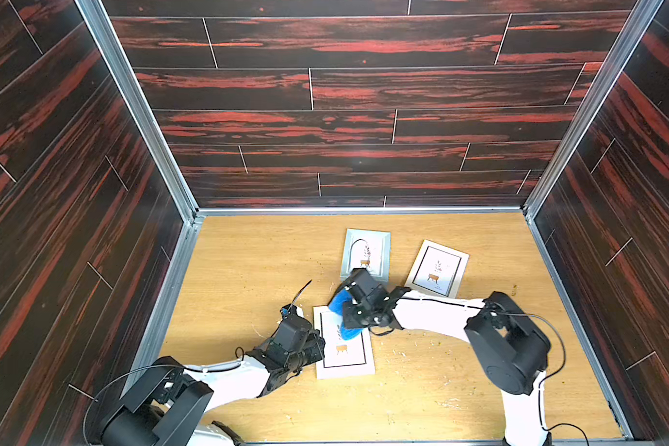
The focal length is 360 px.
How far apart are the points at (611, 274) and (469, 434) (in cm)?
53.1
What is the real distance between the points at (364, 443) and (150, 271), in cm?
75.0
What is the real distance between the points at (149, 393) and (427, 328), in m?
0.439
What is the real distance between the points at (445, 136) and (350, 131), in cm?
27.6
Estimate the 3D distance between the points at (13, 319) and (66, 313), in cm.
11.6
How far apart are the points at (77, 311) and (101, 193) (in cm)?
26.4
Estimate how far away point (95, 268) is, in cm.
80.2
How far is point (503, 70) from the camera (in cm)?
87.9
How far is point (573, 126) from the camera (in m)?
0.984
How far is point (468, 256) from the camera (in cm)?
109.3
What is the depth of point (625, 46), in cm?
82.2
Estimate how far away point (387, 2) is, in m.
0.758
